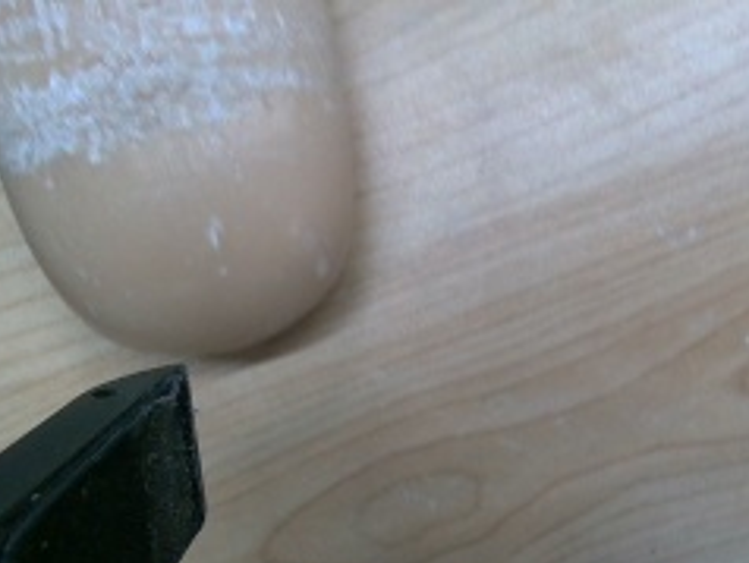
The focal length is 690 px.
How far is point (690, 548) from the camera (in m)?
0.133
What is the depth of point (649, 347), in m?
0.129
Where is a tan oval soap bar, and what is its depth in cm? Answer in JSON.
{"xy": [162, 102], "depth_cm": 10.0}
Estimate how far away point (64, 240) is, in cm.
10.4
